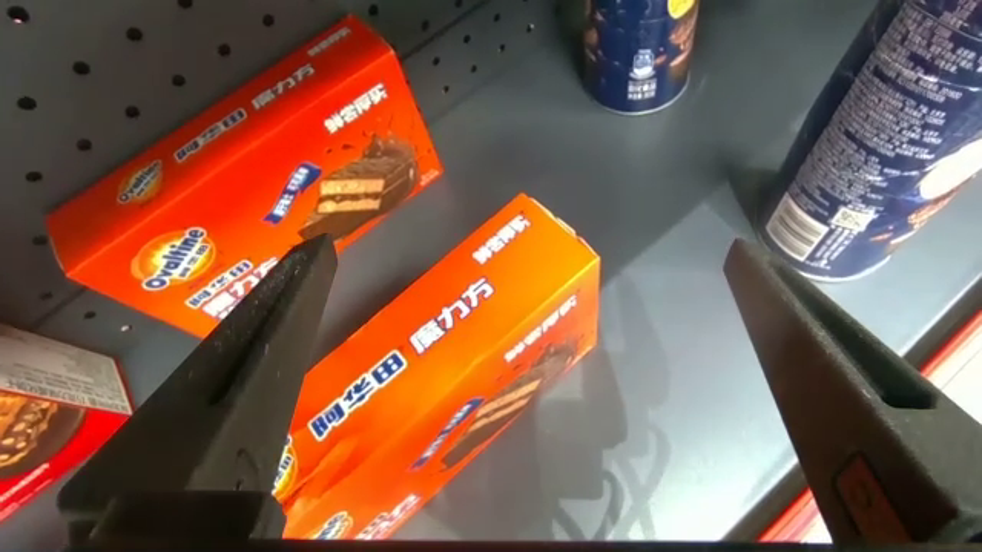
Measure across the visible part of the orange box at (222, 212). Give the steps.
Physical size: about 17.0 cm
Endpoints: (101, 292), (409, 90)
Apparent size = sqrt((409 - 101)^2 + (292 - 90)^2) = 368 px
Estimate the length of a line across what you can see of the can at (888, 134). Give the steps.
Physical size: about 6.1 cm
Endpoints: (823, 93), (964, 182)
Apparent size = sqrt((964 - 823)^2 + (182 - 93)^2) = 167 px
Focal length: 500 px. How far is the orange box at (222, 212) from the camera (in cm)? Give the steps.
Depth = focal length * physical size / apparent size = 500 * 17.0 / 368 = 23.1 cm
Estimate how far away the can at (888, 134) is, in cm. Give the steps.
Depth = focal length * physical size / apparent size = 500 * 6.1 / 167 = 18.3 cm
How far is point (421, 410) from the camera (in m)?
0.16
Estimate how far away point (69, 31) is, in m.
0.19
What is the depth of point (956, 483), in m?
0.07
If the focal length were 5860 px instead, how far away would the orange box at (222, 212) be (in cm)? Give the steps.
Depth = focal length * physical size / apparent size = 5860 * 17.0 / 368 = 270.7 cm
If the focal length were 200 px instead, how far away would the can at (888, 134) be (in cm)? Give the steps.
Depth = focal length * physical size / apparent size = 200 * 6.1 / 167 = 7.3 cm
